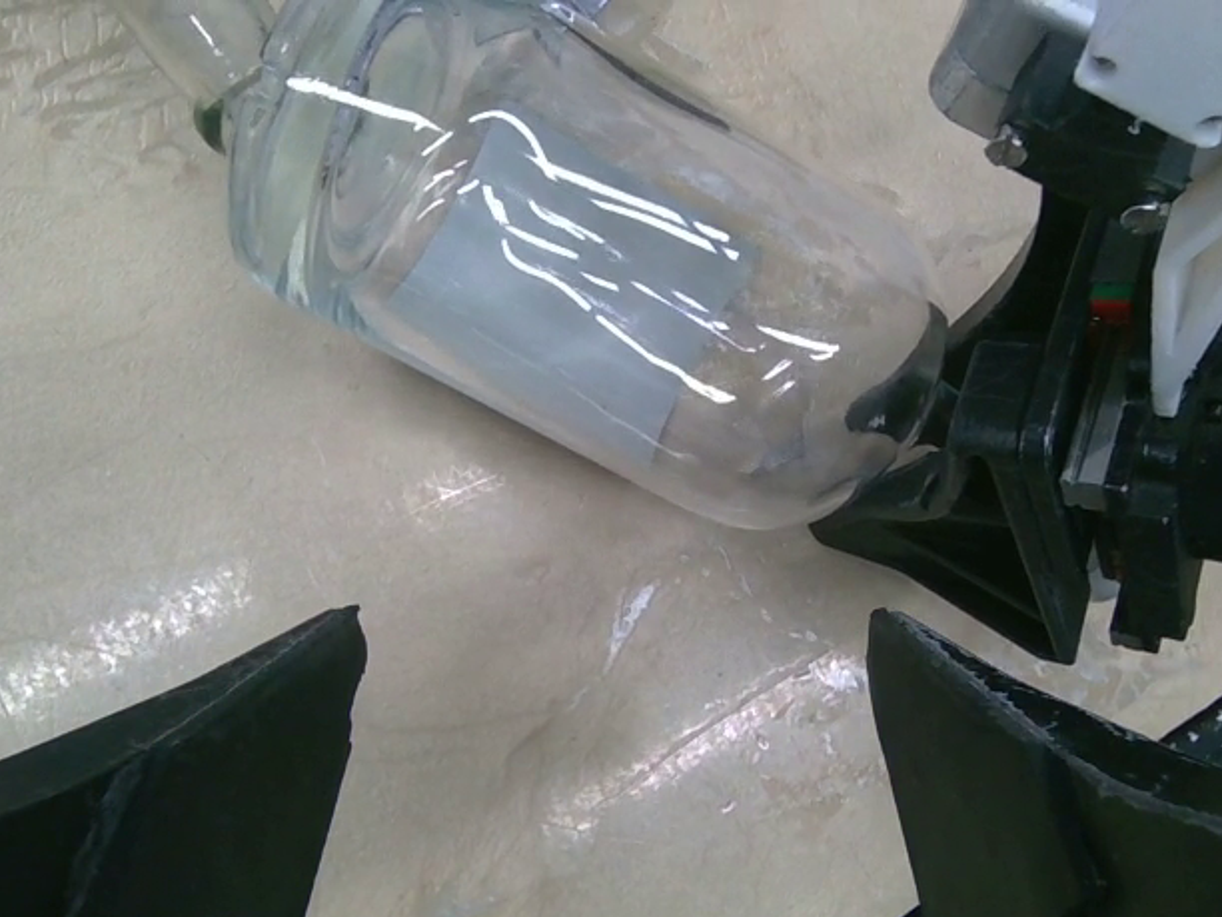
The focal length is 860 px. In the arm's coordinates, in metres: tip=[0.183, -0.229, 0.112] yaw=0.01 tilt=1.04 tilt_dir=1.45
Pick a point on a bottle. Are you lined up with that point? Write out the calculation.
Bottle: at (502, 200)
Spot straight below the gripper: (551, 636)
Offset right in the picture ≈ -0.021 m
Offset up in the picture ≈ 0.095 m
Picture right, in the arm's axes = (cos(yaw), sin(yaw)) = (cos(0.01), sin(0.01)) = (1.000, 0.010)
Picture up, in the arm's axes = (-sin(yaw), cos(yaw)) = (-0.010, 1.000)
Move = offset right × picture right + offset up × picture up = -0.021 × (1.000, 0.010) + 0.095 × (-0.010, 1.000) = (-0.022, 0.095) m
Goal = tip + move = (0.183, -0.229) + (-0.022, 0.095) = (0.161, -0.134) m
Distance to move = √((-0.022)² + 0.095²) = 0.098 m
Lined up (within 0.02 m)? 0.098 ≥ 0.02, so no
